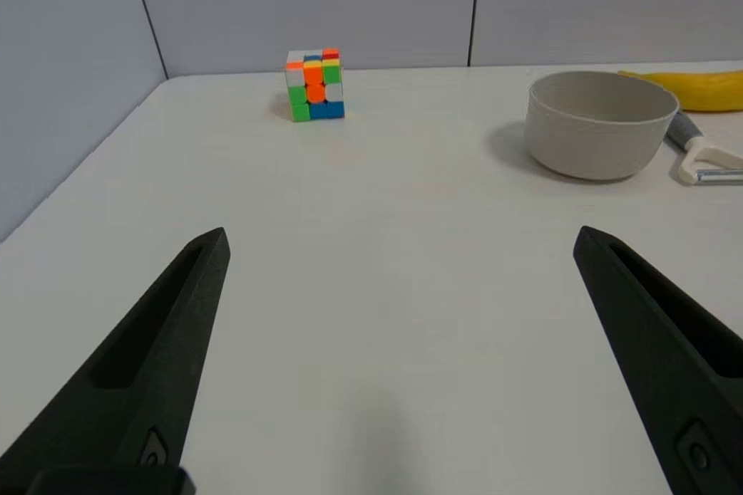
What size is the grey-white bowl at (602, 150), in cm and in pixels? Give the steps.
Physical size ≈ 10.4 cm
Opposite edges: (527, 116), (665, 135)
Apparent size = √((665 - 527)² + (135 - 116)²) = 139 px
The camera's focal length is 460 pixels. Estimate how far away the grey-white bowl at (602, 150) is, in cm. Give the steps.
Distance = focal length · physical size / apparent size = 460 · 10.4 / 139 = 34.4 cm
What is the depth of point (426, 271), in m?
0.307
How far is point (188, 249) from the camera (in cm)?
10.5
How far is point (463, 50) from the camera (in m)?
0.591
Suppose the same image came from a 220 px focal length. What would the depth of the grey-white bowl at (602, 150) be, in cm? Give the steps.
Distance = focal length · physical size / apparent size = 220 · 10.4 / 139 = 16.5 cm
